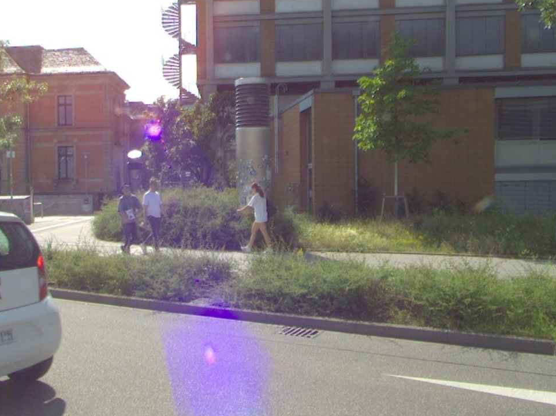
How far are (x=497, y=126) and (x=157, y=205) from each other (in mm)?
14030

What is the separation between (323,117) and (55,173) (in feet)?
98.4

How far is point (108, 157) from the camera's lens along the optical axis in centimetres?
4457

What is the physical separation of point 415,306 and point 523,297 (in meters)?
1.16

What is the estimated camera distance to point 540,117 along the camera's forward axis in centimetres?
2225

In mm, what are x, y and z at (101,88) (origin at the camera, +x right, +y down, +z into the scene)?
(-14332, -9419, 44526)

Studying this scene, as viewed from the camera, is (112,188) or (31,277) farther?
(112,188)

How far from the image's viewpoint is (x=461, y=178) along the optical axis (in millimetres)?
22036

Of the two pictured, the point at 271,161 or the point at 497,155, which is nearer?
the point at 271,161

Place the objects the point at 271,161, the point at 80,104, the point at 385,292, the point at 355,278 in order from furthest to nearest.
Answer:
1. the point at 80,104
2. the point at 271,161
3. the point at 385,292
4. the point at 355,278

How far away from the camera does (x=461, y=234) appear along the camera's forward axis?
1500 centimetres

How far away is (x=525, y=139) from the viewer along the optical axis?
22276 millimetres

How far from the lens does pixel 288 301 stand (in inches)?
304

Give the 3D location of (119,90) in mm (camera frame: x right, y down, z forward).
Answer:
(-13822, -9919, 48086)

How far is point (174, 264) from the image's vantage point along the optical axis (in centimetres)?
891

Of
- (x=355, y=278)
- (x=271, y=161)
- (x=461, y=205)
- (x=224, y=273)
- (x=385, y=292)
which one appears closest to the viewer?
(x=355, y=278)

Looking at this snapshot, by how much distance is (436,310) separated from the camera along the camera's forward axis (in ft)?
22.9

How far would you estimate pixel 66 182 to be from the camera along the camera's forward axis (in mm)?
44470

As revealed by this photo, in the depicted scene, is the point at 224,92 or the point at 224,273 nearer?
the point at 224,273

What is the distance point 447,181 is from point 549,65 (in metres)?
17.0

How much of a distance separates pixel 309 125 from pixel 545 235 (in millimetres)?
12153

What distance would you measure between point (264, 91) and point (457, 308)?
30.2 ft

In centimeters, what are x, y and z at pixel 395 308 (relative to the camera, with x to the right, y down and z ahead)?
(143, 122, 752)
